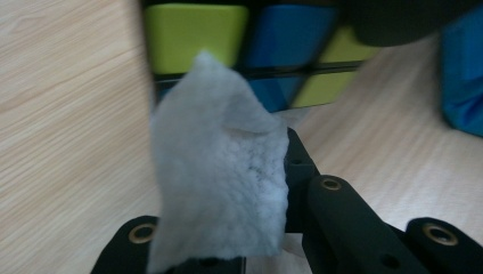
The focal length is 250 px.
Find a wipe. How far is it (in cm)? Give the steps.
Location: (210, 154)
Edge pixels: (155, 162), (283, 165)
Size in pixels = √((283 − 155)² + (165 − 162)²) = 128 px
Physical size ≈ 3.6 cm
Distance from the camera = focal length × physical size ÷ size in pixels = 250 × 3.6 ÷ 128 = 7.0 cm
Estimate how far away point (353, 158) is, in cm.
11.8
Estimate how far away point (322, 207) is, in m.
0.063
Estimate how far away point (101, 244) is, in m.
0.099
